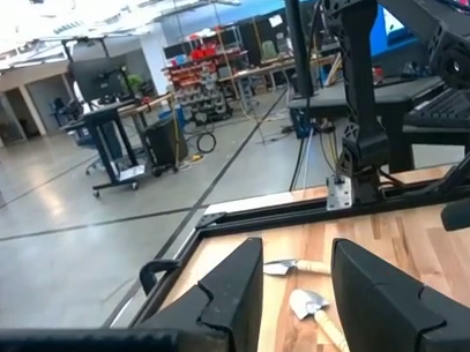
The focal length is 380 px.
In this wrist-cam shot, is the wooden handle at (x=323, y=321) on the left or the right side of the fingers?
Right.
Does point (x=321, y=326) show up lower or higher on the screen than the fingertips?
Lower.
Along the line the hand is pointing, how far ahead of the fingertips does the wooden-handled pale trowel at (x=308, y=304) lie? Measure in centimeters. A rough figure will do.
Approx. 35cm.
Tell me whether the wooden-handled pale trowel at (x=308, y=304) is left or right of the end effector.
Right.
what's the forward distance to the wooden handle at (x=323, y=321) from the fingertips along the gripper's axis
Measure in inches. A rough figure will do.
Approx. 12in.
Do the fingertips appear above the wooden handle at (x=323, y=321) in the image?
Yes.
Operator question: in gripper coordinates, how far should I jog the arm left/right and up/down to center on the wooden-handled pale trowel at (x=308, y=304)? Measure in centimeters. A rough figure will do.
5cm to the right and 28cm down.
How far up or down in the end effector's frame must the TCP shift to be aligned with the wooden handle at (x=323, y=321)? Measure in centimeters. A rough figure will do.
28cm down.
